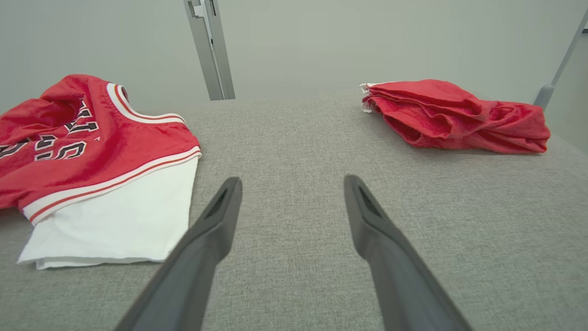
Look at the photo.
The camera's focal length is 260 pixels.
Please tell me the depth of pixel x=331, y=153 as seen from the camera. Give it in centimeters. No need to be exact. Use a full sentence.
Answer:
The picture puts pixel x=331, y=153 at a depth of 28 cm.
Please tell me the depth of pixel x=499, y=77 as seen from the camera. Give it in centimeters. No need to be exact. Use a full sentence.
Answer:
The picture puts pixel x=499, y=77 at a depth of 76 cm.
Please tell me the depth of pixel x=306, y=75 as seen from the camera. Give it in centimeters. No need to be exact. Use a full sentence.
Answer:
The picture puts pixel x=306, y=75 at a depth of 73 cm.
